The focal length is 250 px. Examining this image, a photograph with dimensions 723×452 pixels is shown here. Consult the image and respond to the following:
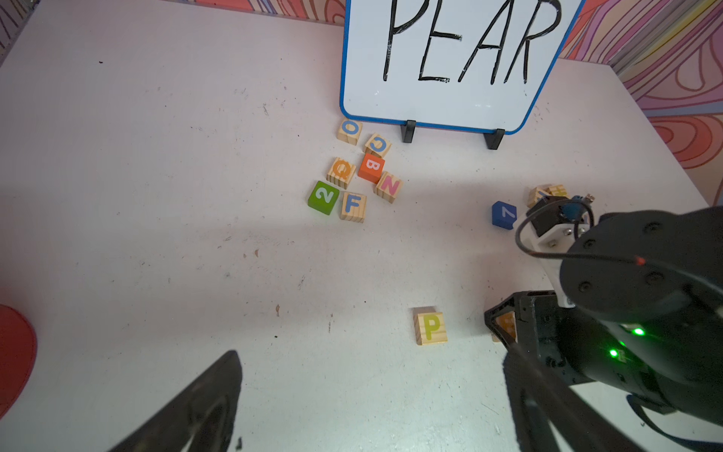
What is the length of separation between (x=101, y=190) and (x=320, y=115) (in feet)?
0.893

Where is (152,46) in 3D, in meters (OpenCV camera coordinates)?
(-0.308, -0.240, 0.369)

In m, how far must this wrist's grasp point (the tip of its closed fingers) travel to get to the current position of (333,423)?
0.189

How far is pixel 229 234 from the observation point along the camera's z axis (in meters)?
0.284

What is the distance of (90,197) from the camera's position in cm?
27.1

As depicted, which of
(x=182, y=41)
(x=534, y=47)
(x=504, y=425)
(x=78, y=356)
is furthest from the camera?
(x=182, y=41)

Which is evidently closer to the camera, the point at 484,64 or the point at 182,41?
the point at 484,64

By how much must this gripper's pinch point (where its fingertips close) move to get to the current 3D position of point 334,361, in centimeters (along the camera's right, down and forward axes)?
(-2.8, 8.1, 16.0)

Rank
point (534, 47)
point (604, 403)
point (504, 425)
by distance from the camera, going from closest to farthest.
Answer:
point (504, 425) < point (604, 403) < point (534, 47)

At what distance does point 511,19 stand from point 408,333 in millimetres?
384

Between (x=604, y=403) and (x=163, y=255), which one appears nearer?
(x=163, y=255)

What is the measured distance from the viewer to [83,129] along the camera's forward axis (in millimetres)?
299

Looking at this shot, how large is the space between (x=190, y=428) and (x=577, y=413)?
102 millimetres

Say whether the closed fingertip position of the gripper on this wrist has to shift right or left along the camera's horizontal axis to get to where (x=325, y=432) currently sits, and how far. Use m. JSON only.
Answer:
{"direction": "left", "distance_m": 0.034}

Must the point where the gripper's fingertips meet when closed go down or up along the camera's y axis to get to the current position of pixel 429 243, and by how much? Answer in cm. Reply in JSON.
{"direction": "up", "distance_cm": 2.4}

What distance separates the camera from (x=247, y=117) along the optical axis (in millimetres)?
352

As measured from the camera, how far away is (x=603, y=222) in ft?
0.498

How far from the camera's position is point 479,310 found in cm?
30.7

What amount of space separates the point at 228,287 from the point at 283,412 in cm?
12.4

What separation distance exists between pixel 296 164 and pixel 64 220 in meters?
0.241

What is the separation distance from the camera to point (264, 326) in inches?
10.04

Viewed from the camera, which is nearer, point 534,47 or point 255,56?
point 534,47

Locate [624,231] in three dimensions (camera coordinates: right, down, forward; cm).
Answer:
(14.4, 0.5, 13.9)

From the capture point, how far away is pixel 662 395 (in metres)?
0.155

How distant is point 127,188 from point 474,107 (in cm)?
45.9

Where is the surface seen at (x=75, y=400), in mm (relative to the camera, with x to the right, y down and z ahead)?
(-236, 137, 207)

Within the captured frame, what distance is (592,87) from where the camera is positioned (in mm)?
570
